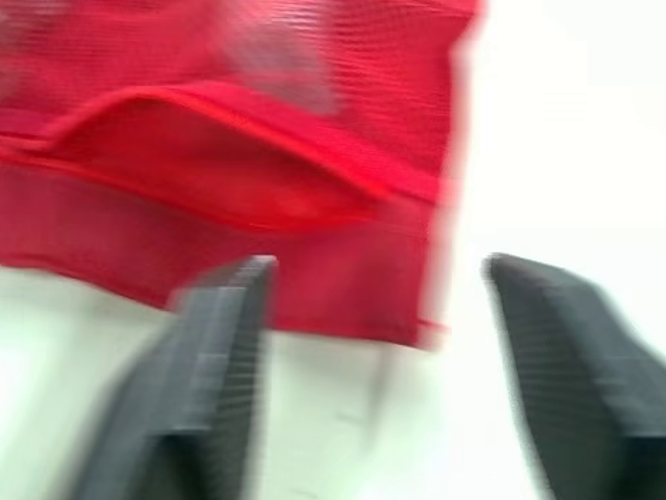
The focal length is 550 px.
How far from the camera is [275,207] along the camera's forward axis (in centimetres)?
15.8

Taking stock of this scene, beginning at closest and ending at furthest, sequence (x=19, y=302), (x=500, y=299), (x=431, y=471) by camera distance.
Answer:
(x=500, y=299), (x=431, y=471), (x=19, y=302)

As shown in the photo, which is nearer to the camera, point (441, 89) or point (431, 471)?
point (431, 471)

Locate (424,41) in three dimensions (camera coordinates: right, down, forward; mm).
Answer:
(34, -78, 205)

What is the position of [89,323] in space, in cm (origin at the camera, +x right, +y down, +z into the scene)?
(-7.3, 2.2, 16.1)

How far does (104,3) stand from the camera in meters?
0.227

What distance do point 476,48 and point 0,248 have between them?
189 millimetres

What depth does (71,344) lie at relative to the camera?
159 millimetres

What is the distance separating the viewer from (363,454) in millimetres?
135

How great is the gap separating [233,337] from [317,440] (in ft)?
0.257

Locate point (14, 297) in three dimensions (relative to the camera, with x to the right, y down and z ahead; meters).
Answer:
(-0.100, 0.015, 0.169)

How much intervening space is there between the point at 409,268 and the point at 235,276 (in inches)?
2.77

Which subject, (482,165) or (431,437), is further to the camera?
(482,165)

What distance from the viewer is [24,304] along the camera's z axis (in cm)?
16.7

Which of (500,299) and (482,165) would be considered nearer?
(500,299)

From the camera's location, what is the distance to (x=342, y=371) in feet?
0.479

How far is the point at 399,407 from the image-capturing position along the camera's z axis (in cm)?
14.0

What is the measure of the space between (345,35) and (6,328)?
149 millimetres

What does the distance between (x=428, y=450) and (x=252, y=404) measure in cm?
7.2

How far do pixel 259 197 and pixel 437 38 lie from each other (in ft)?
0.329

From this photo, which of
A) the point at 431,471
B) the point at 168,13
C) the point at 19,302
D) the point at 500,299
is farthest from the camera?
the point at 168,13

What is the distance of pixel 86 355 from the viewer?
15.6cm

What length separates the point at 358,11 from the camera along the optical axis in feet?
0.669
